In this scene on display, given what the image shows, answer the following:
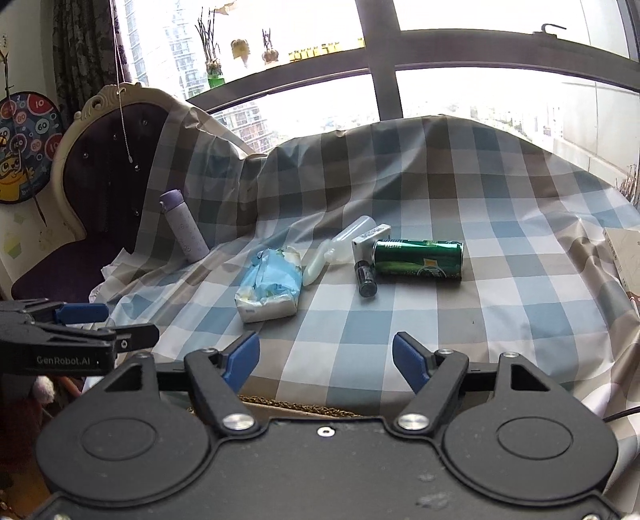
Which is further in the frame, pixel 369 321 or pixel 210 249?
pixel 210 249

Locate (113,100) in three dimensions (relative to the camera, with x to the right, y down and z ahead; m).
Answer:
(-0.627, -0.475, 0.607)

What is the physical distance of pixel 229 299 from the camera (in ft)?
1.654

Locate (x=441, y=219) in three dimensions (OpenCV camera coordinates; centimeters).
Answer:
(23.0, -8.9, 56.9)

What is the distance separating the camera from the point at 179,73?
822 mm

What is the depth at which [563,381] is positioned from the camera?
0.249 meters

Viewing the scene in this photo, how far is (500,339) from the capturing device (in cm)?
30.6

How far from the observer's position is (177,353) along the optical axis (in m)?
0.404

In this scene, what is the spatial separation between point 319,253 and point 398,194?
223 millimetres

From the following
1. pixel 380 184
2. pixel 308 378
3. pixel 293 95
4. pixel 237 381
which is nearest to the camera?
pixel 237 381

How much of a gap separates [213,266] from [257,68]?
637 millimetres

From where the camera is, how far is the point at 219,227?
73.3 cm

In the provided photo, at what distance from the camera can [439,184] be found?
23.47 inches

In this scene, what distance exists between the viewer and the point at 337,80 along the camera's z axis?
0.822 metres

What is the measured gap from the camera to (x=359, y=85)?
819mm

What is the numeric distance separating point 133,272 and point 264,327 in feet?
1.538

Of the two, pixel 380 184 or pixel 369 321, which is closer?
pixel 369 321

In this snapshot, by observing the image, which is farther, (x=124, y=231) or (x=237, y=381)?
(x=124, y=231)

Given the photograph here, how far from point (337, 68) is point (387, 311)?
27.67 inches

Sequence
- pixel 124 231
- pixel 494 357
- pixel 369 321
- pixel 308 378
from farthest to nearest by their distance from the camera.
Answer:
pixel 124 231, pixel 369 321, pixel 308 378, pixel 494 357

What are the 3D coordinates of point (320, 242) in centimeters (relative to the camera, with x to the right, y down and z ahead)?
(-1.6, -4.3, 61.7)

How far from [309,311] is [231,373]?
33.4cm

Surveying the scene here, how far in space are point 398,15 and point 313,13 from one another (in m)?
0.257
